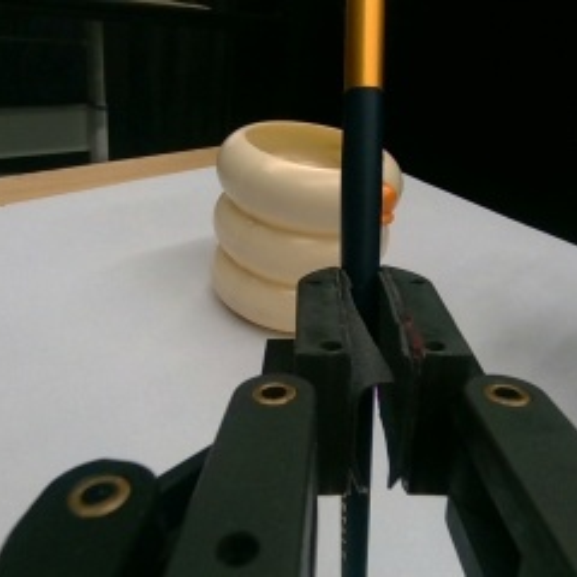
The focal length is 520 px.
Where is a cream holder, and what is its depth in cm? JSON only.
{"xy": [277, 162], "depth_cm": 25.7}
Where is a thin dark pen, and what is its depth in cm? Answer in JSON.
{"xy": [352, 248], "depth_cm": 9.2}
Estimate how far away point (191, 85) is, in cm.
191.0
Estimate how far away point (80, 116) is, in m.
1.690
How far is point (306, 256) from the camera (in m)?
0.272
